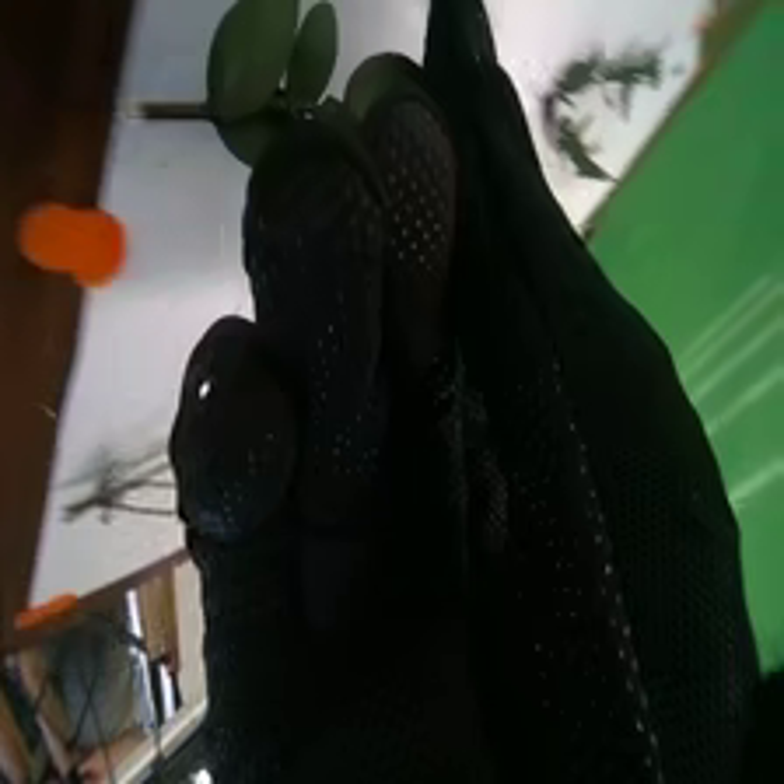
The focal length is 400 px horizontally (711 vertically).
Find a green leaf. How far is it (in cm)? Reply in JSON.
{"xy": [250, 47], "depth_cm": 9.4}
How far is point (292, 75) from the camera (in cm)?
10.5
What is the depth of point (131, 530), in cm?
18.8
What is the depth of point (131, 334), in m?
0.12
